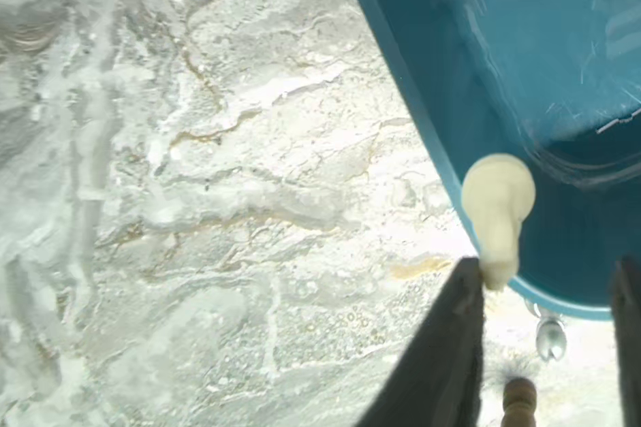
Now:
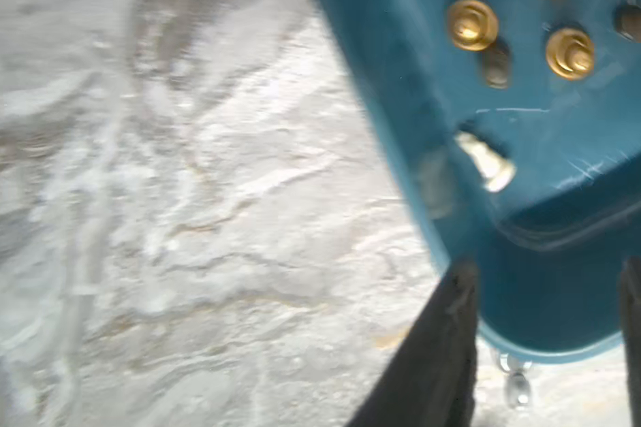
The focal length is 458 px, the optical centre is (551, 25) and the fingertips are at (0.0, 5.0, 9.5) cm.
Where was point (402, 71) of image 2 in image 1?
out of view
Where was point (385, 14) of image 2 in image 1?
out of view
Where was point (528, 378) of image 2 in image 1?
[563, 327]
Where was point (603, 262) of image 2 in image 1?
out of view
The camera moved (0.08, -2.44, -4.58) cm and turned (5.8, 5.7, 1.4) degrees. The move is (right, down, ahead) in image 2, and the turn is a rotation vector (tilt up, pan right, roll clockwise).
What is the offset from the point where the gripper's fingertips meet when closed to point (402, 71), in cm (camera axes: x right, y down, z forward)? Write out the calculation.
In image 1: out of view, so can't triangulate
Depth by eye ≈ 22.0 cm
Right of the camera ≈ -7.2 cm
Down from the camera ≈ 2.0 cm
From the fingertips = (right, down, depth) − fingertips = (-7.2, 2.0, 22.0) − (0.0, 5.0, 9.5) = (-7.2, -3.0, 12.5) cm
If I closed now, would that point be between the fingertips? no
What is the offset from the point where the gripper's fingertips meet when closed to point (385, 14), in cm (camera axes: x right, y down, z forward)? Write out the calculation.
In image 1: out of view, so can't triangulate
Depth by eye ≈ 22.4 cm
Right of the camera = (x − centre x) × depth ÷ focal length = (385 − 551) × 22.4 ÷ 458 = -8.1 cm
Down from the camera = (y − centre y) × depth ÷ focal length = (14 − 25) × 22.4 ÷ 458 = -0.5 cm
From the fingertips = (right, down, depth) − fingertips = (-8.1, -0.5, 22.4) − (0.0, 5.0, 9.5) = (-8.1, -5.5, 12.9) cm
If I closed now, would that point be between the fingertips? no
